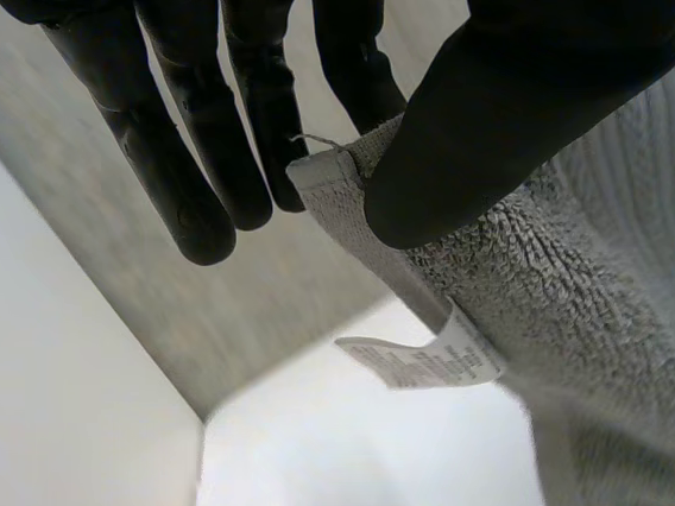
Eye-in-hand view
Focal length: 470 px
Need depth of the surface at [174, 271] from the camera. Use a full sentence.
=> The camera's distance to the surface at [174, 271] comes out to 70.2 cm.
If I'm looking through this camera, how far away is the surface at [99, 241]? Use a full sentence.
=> In this image, the depth of the surface at [99, 241] is roughly 66.9 cm.
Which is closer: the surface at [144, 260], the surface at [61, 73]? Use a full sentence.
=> For the surface at [144, 260] versus the surface at [61, 73], closer to the camera is the surface at [61, 73].
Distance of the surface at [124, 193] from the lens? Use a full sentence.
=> The distance between the lens and the surface at [124, 193] is 65.5 cm.
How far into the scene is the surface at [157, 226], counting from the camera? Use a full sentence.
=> Relative to the camera, the surface at [157, 226] sits at a depth of 67.5 cm.
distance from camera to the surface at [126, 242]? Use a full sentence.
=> Along the camera's viewing axis, the surface at [126, 242] is 67.6 cm out.
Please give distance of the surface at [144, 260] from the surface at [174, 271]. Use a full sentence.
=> Between the surface at [144, 260] and the surface at [174, 271], the distance is 4.5 cm.
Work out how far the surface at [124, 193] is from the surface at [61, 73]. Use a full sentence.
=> Going straight from the surface at [124, 193] to the surface at [61, 73] covers 17.0 cm.
